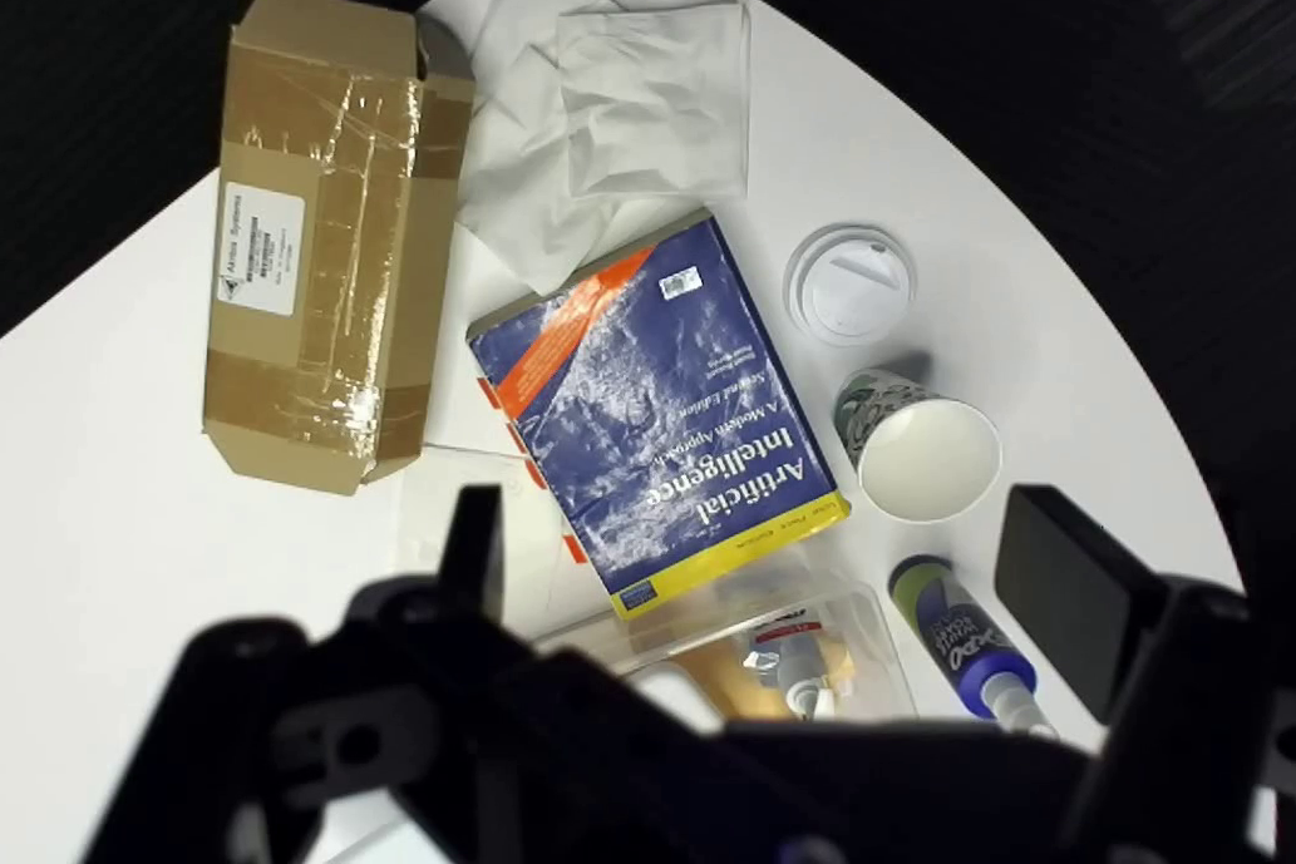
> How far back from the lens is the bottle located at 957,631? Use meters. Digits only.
0.621
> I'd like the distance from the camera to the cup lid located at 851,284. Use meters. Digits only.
0.633
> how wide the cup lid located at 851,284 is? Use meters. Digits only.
0.086
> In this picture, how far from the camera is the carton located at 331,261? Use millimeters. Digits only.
579
